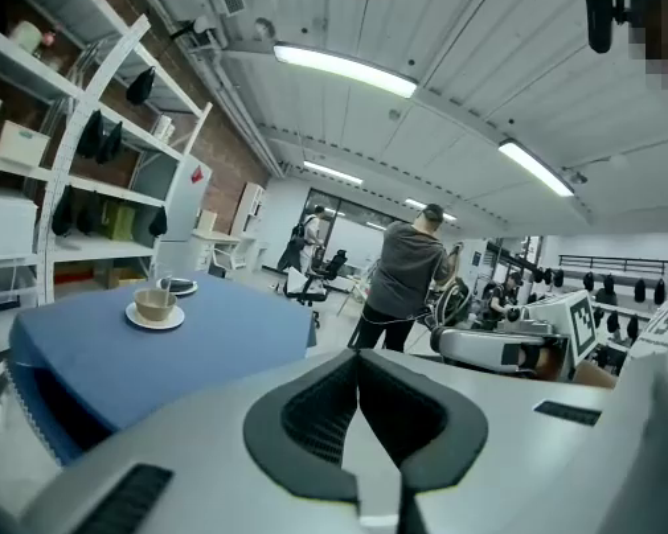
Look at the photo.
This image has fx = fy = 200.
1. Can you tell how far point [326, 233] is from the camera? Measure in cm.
480 cm, roughly.
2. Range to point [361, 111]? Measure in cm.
Depth: 211 cm.
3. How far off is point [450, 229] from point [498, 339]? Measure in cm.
Estimated: 496 cm.
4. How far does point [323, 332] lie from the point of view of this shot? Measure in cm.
Looks like 261 cm.
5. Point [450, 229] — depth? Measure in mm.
About 4220 mm.
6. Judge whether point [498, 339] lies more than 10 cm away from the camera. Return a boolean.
true
